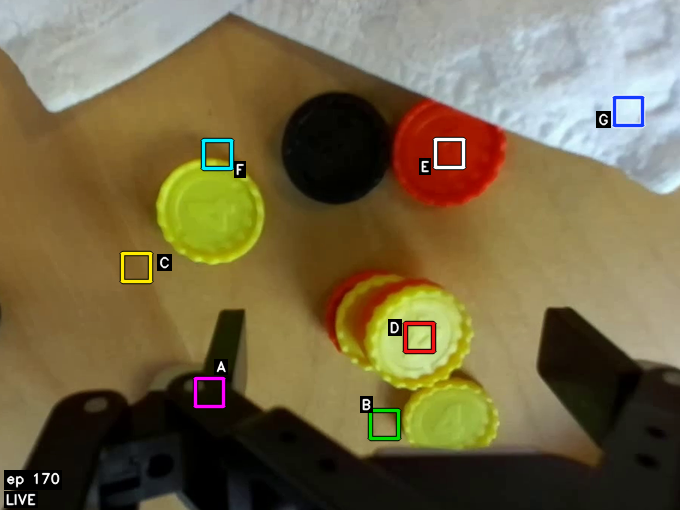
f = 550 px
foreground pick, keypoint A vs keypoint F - keypoint A
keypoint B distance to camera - 0.195 m
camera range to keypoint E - 0.160 m
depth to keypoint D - 0.161 m
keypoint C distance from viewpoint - 0.171 m
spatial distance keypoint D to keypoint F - 0.080 m
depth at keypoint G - 0.143 m
